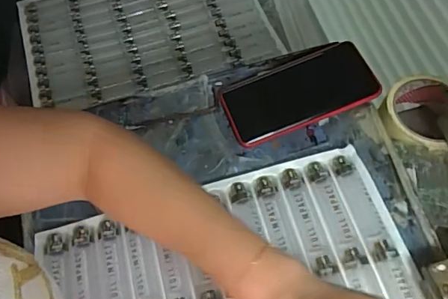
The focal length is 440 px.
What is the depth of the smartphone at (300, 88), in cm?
49.8
